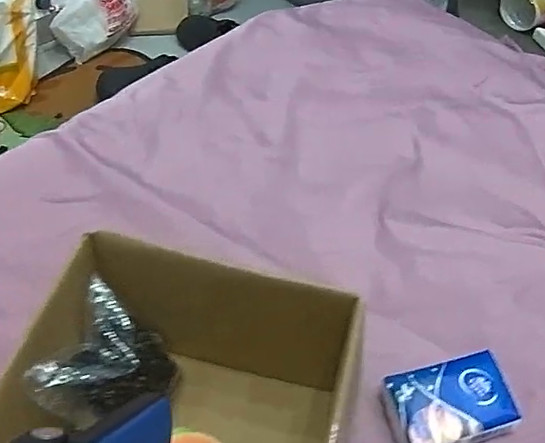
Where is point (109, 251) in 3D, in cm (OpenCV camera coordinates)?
(-9.0, 1.6, 31.5)

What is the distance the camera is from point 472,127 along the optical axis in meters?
0.53

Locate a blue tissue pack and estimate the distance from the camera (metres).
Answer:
[448,403], 0.317 metres

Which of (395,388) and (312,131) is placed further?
(312,131)

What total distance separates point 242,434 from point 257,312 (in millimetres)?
75

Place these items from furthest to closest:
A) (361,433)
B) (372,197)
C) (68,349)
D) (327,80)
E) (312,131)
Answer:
(327,80)
(312,131)
(372,197)
(361,433)
(68,349)

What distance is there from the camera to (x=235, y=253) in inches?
16.15

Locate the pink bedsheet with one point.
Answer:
(452,174)

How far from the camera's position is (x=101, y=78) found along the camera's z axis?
1.23 metres

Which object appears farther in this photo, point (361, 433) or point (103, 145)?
point (103, 145)

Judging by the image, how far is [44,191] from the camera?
1.454 feet

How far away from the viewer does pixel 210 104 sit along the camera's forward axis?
51.8 centimetres

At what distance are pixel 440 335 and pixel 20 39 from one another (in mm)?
1096

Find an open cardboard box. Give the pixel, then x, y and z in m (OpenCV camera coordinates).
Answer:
(247, 308), at (-0.014, 0.046, 0.312)

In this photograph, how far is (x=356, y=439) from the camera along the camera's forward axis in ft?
1.07

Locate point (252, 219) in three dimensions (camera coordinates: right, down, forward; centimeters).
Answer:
(-1.5, -0.2, 43.5)

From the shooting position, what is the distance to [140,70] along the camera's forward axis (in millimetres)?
1239

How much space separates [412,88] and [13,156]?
37.4cm

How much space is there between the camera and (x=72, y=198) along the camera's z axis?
0.44 metres

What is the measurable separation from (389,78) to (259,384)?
0.34m
